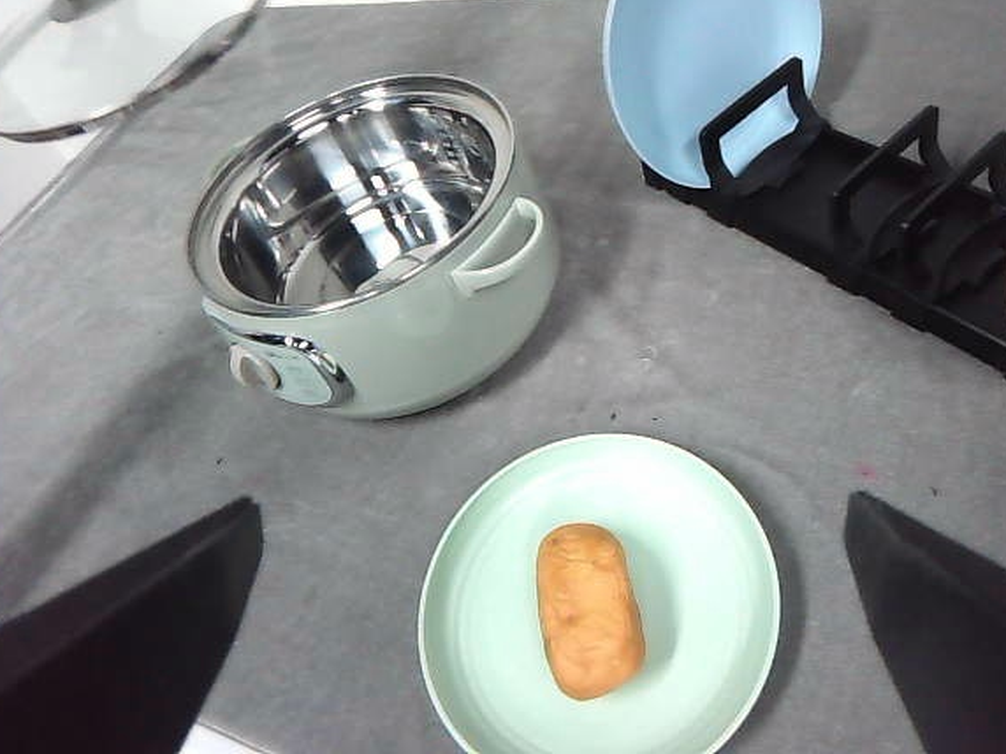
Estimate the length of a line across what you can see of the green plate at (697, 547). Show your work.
Actual size ≈ 20.0 cm
Opposite edges: (422, 594), (778, 594)
Apparent size = 778 − 422 = 356 px
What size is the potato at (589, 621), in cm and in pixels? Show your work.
Actual size ≈ 8.7 cm
Opposite edges: (572, 524), (603, 693)
Apparent size = √((603 − 572)² + (693 − 524)²) = 172 px
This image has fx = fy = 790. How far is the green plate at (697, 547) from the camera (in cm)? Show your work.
Distance from the camera = focal length × actual size ÷ apparent size = 790 × 20.0 ÷ 356 = 44.4 cm
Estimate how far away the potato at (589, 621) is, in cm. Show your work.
Distance from the camera = focal length × actual size ÷ apparent size = 790 × 8.7 ÷ 172 = 40.0 cm
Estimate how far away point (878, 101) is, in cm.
66.7
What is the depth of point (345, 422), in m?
0.593
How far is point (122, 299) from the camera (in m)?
0.762
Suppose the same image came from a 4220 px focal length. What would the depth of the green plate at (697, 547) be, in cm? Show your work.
Distance from the camera = focal length × actual size ÷ apparent size = 4220 × 20.0 ÷ 356 = 237.1 cm
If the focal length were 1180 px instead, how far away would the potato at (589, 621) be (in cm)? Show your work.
Distance from the camera = focal length × actual size ÷ apparent size = 1180 × 8.7 ÷ 172 = 59.7 cm
